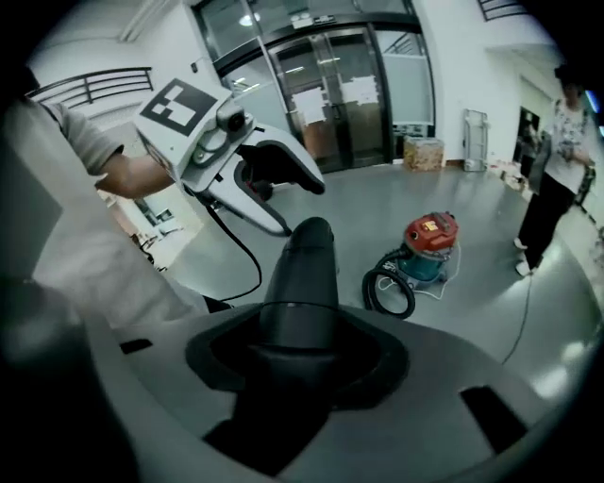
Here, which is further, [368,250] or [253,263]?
[253,263]

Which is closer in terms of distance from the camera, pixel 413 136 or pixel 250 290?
pixel 250 290

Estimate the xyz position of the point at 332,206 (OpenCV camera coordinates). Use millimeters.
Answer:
(448, -385, 1830)

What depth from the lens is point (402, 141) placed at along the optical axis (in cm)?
205.3

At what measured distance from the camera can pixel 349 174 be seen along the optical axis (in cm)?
247.0

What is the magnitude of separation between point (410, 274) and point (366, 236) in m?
0.58

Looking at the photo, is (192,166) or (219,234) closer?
(192,166)

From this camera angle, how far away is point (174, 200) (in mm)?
2502

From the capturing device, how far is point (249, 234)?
188.9cm

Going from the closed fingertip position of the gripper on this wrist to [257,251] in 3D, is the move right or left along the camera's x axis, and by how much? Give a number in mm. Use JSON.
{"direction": "left", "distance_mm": 460}

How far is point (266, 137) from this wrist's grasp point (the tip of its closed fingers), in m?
0.17

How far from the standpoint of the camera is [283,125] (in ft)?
7.36

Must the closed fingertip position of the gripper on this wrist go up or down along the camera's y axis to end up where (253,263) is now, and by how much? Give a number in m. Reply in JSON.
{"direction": "down", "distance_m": 0.244}

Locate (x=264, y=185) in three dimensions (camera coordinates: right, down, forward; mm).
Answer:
(-622, -922, 2520)

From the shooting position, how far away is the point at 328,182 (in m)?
2.40

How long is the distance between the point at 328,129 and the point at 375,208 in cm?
173.2

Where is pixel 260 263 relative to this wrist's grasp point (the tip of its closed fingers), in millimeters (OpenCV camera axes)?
(-386, 237, 1310)

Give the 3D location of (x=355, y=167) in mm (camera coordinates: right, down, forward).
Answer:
(1131, -1354, 2585)

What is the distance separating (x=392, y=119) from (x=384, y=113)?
162 mm

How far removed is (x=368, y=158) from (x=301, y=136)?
4.396 ft

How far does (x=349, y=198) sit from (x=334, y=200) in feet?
0.68

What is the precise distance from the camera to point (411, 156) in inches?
74.17

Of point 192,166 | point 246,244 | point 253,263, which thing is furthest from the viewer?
point 246,244

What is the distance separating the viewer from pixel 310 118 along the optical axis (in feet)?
6.83

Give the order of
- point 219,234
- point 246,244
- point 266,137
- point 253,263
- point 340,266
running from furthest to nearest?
point 219,234 > point 246,244 > point 253,263 > point 340,266 > point 266,137

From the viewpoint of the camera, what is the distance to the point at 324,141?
2.35m

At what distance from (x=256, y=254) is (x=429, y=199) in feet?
7.22
